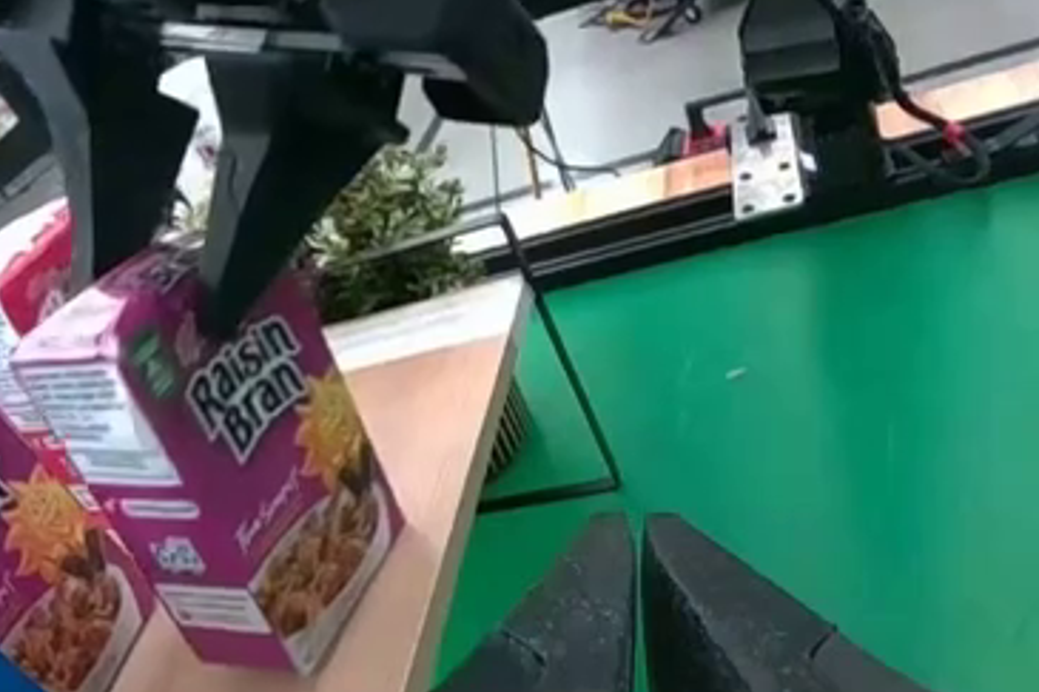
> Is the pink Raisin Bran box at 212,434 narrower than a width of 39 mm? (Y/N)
N
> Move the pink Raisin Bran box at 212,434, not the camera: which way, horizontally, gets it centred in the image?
right
